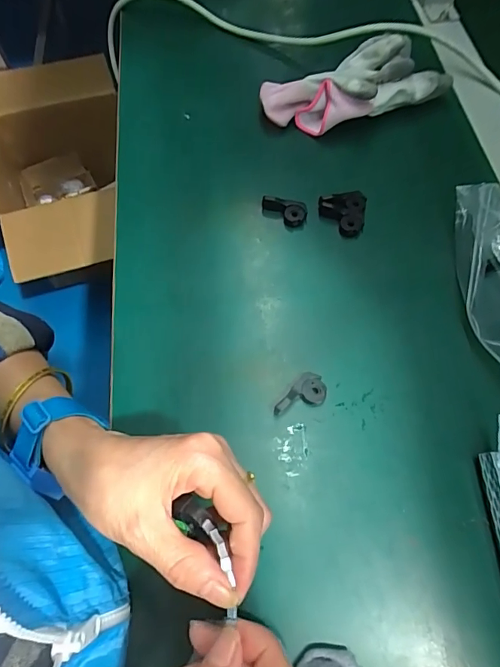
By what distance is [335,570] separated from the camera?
30.1cm

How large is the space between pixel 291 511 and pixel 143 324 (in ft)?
0.69

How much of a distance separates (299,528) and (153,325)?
0.21 meters

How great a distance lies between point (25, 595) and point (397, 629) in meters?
0.24

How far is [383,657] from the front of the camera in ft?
0.91

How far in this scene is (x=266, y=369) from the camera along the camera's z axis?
36.2 centimetres

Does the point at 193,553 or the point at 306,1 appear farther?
the point at 306,1

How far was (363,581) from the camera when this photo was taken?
0.30m

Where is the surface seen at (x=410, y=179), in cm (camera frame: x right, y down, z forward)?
(17.0, -16.4, 45.3)

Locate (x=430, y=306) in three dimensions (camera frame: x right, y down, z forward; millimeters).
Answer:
(159, -24, 375)

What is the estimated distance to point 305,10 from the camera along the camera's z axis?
58.8 centimetres

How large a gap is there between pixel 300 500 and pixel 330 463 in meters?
0.04

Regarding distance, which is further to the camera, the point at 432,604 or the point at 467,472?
the point at 467,472

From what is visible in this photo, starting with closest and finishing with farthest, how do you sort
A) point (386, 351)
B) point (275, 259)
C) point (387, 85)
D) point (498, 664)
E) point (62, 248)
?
point (498, 664) < point (386, 351) < point (275, 259) < point (387, 85) < point (62, 248)

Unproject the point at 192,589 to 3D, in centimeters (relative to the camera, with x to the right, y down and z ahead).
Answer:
(-2.5, 11.3, 18.8)

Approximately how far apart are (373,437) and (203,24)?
0.63 meters

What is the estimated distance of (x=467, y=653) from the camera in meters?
0.28

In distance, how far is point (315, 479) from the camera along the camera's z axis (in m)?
0.32

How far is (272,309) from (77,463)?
0.22m

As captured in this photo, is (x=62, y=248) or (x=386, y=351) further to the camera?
(x=62, y=248)

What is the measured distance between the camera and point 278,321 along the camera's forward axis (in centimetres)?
38.1

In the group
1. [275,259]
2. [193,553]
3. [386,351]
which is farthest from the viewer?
[275,259]

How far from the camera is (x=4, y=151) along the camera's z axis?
124.3cm
